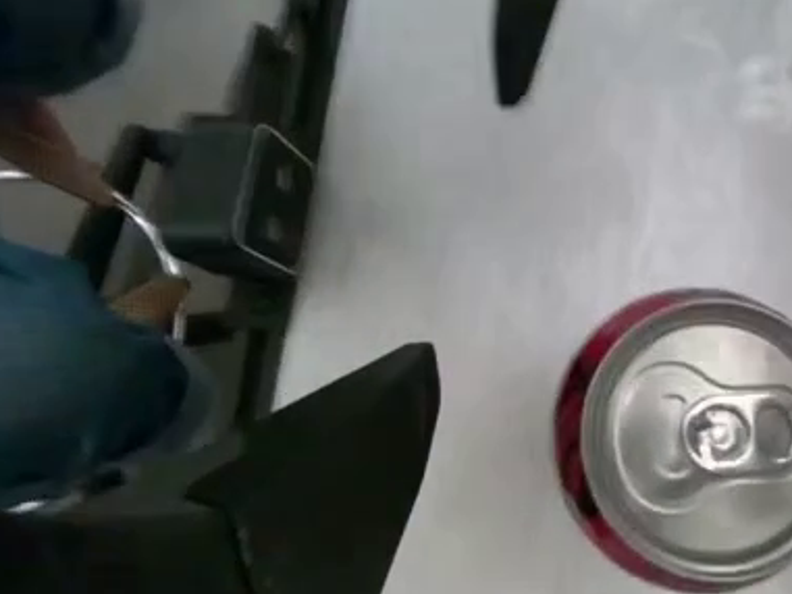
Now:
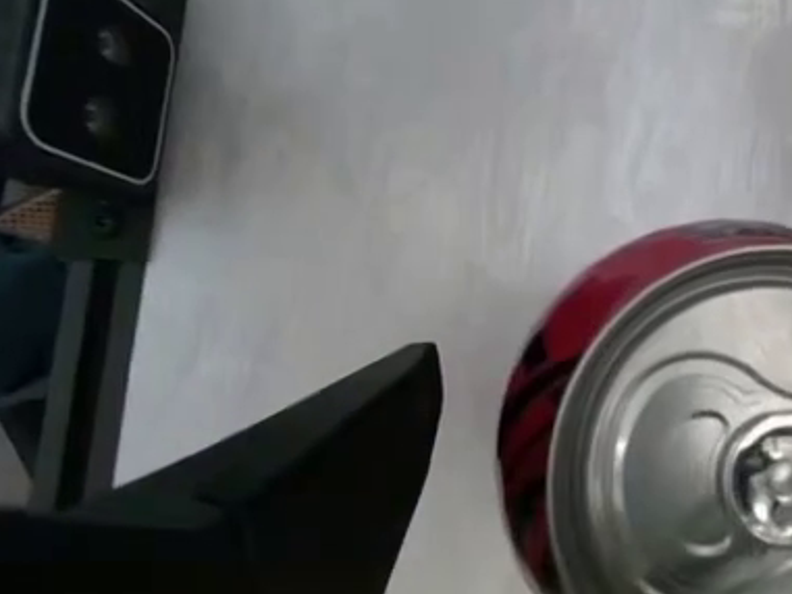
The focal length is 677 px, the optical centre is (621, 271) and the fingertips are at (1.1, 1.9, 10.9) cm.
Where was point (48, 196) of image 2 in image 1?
[223, 283]
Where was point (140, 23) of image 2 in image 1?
[298, 163]
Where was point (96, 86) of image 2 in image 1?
[271, 206]
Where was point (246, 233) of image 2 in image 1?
[357, 312]
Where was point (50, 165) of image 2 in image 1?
[245, 261]
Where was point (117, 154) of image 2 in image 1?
[281, 252]
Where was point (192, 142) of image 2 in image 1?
[321, 245]
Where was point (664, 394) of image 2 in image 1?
[648, 385]
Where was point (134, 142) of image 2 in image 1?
[289, 245]
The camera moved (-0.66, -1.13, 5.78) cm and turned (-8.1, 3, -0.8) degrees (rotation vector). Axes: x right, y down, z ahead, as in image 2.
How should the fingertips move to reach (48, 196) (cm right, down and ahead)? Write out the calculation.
In image 1: (223, 283)
Lens distortion: small
Without the rotation = (223, 283) rotated by (8.1, -3, 0.8) degrees = (171, 180)
Disparity in x = 171 - 48 = 123 px
Pixels from centre = 171 - 621 = -450 px
Depth = (focal length * move right - pixels from centre * move ahead) / disparity = (677 * (-0.66) - (-450) * 5.78) / 123 = (-446.82 - (-2601)) / 123 = 2154.18 / 123 = 17.5 cm
Right of the camera ~ -15.0 cm
Down from the camera ~ -2.0 cm
From the fingertips = (right, down, depth) - fingertips = (-15.0, -2.0, 17.5) - (1.1, 1.9, 10.9) = (-16.1, -3.9, 6.6) cm
Would closing now pinch that exact spot? no
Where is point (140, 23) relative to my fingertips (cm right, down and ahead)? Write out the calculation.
In image 1: (298, 163)
Lens distortion: small
Without the rotation = (298, 163) rotated by (8.1, -3, 0.8) degrees = (243, 52)
Disparity in x = 243 - 140 = 103 px
Pixels from centre = 243 - 621 = -378 px
Depth = (focal length * move right - pixels from centre * move ahead) / disparity = (677 * (-0.66) - (-378) * 5.78) / 103 = (-446.82 - (-2184.84)) / 103 = 1738.02 / 103 = 16.9 cm
Right of the camera ~ -12.2 cm
Down from the camera ~ -6.2 cm
From the fingertips = (right, down, depth) - fingertips = (-12.2, -6.2, 16.9) - (1.1, 1.9, 10.9) = (-13.3, -8.1, 6.0) cm
Would closing now pinch that exact spot? no
